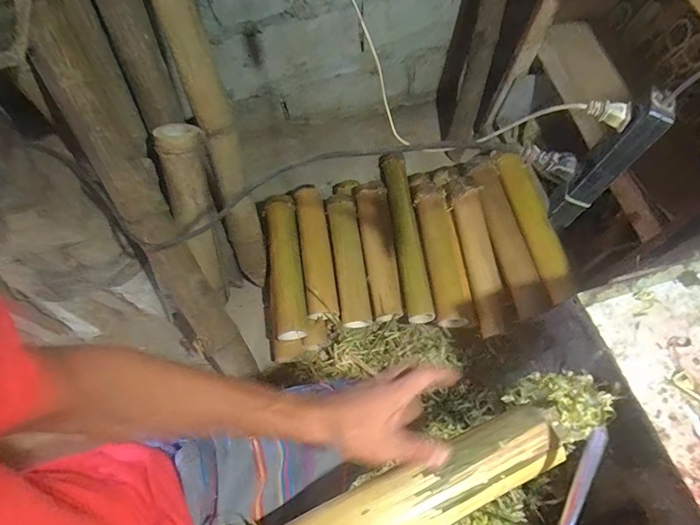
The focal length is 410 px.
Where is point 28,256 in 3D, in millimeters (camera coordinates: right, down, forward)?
(-549, -10, 695)

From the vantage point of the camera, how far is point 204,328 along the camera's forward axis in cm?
82.5

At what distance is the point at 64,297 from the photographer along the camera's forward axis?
0.799 metres

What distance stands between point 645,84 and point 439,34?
51.2cm

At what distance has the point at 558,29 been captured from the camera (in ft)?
3.096

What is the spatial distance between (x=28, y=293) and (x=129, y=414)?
0.587 metres

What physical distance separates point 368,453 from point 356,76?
99.5 cm

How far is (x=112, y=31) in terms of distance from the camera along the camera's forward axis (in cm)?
60.5

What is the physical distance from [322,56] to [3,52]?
29.27 inches

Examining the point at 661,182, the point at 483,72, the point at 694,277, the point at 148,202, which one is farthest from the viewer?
the point at 483,72

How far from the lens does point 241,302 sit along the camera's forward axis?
1017mm

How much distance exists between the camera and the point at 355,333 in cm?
96.0

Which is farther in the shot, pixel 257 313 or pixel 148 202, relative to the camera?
pixel 257 313

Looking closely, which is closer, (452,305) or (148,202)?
(148,202)

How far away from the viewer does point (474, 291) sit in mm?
937

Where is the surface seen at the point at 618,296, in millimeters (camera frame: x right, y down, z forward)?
(335, 42, 508)

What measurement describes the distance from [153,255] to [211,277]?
0.606 feet

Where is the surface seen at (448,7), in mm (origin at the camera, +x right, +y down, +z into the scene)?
(255, -660, 1054)

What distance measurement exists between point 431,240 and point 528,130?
0.420 meters

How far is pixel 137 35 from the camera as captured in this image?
2.013 ft

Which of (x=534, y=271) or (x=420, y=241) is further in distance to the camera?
(x=420, y=241)

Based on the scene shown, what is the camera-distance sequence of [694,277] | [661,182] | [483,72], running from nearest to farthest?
1. [694,277]
2. [661,182]
3. [483,72]

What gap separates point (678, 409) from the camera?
1.472 feet
